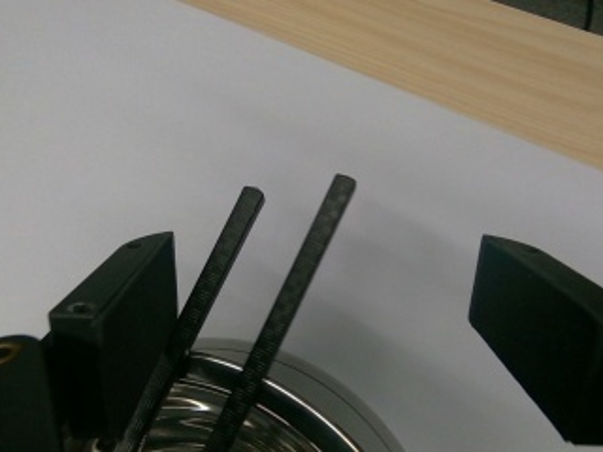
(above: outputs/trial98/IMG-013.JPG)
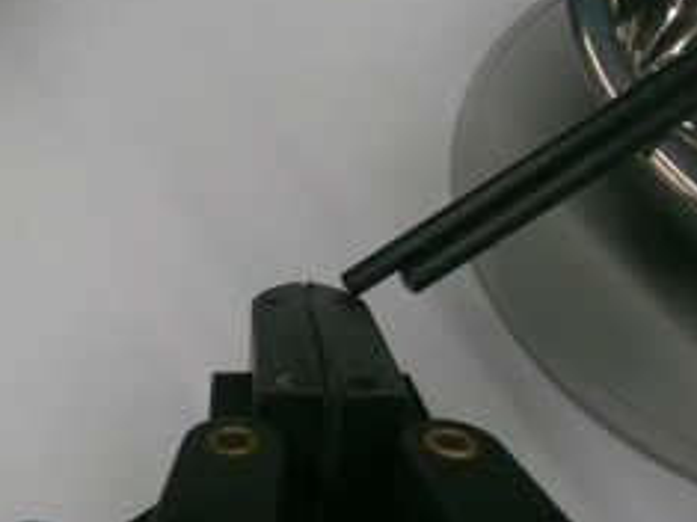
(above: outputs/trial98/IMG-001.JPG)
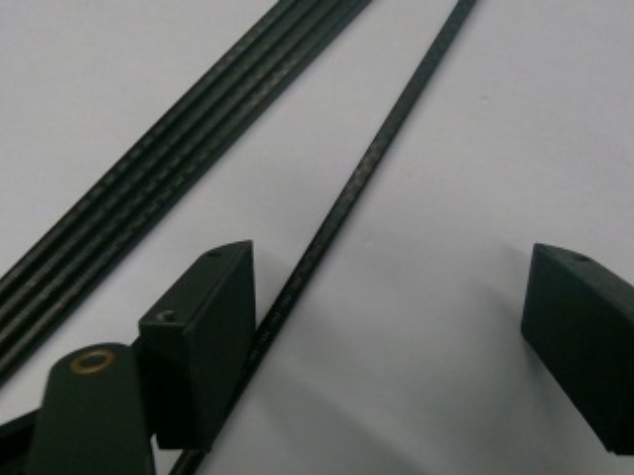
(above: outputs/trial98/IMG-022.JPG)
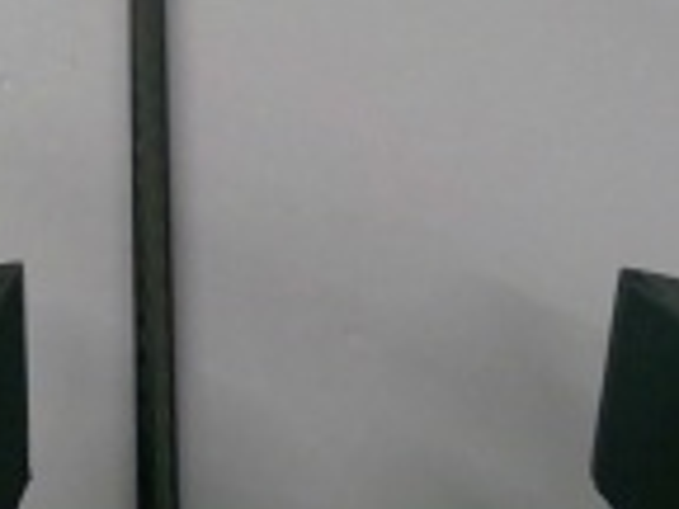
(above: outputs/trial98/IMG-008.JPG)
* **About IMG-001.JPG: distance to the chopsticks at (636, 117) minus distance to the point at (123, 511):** -3.9 cm
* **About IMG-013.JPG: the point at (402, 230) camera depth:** 17.0 cm
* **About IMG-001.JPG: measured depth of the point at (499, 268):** 15.9 cm
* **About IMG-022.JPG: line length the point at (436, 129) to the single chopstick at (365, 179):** 2.8 cm
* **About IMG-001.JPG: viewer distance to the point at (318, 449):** 7.6 cm
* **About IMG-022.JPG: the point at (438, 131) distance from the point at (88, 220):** 10.4 cm
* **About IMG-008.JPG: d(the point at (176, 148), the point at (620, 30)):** 6.8 cm
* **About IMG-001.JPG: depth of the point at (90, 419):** 13.9 cm
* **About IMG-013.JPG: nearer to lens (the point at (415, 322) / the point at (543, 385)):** the point at (543, 385)
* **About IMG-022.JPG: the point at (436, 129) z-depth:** 13.0 cm
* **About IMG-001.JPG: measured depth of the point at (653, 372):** 15.0 cm
